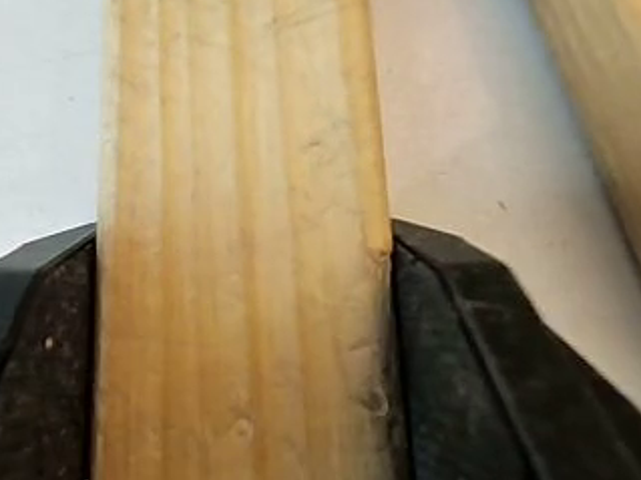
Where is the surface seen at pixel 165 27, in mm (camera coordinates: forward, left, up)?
(89, 24, 33)

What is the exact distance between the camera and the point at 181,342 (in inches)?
3.18

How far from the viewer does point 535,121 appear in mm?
125

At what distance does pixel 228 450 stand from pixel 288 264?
0.083ft

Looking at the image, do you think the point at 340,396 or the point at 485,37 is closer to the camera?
the point at 340,396

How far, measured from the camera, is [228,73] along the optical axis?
0.089m

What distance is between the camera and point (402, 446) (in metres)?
0.083

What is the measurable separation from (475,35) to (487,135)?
21 mm

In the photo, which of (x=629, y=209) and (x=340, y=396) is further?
(x=629, y=209)

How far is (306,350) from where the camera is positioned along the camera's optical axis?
0.271 feet

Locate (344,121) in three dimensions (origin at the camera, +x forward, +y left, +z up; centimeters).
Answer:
(8.9, -0.3, 1.7)

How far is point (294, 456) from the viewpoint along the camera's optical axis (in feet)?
0.264

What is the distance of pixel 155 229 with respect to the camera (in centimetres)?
8.3

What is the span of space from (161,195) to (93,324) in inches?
0.80

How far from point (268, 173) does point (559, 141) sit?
0.218 ft

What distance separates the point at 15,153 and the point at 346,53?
0.210ft

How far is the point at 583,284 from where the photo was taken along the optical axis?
0.120 meters

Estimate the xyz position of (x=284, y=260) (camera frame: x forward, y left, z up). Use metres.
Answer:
(0.084, 0.005, -0.003)

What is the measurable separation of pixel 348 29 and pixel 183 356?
5.4 centimetres

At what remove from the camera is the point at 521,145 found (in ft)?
0.405

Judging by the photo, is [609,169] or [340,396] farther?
[609,169]
